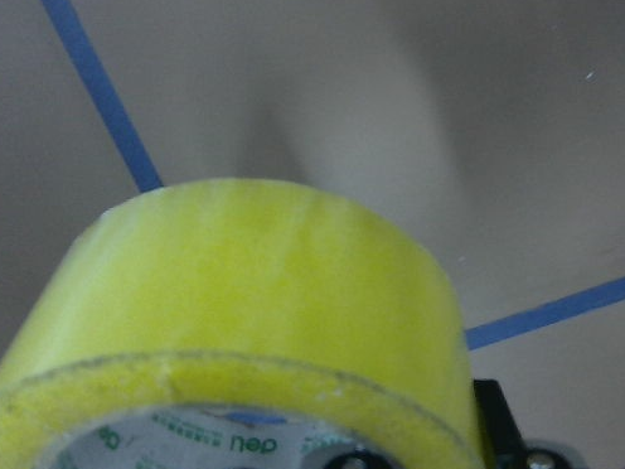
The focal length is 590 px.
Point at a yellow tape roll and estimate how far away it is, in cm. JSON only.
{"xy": [261, 294], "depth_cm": 10.1}
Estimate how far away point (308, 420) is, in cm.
10.3
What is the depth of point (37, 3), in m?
0.216
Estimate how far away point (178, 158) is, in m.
0.231
